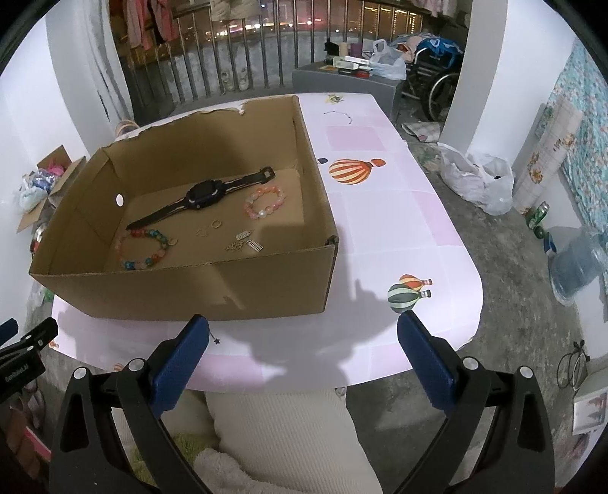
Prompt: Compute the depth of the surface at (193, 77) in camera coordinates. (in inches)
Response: 65.2 inches

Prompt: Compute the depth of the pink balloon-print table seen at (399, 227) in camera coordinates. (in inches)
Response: 10.3 inches

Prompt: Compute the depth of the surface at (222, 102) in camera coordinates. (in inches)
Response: 67.6 inches

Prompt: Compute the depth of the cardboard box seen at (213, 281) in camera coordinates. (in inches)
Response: 5.2 inches

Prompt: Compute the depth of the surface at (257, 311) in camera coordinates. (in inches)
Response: 7.2 inches

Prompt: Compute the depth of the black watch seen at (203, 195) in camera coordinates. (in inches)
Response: 11.1 inches

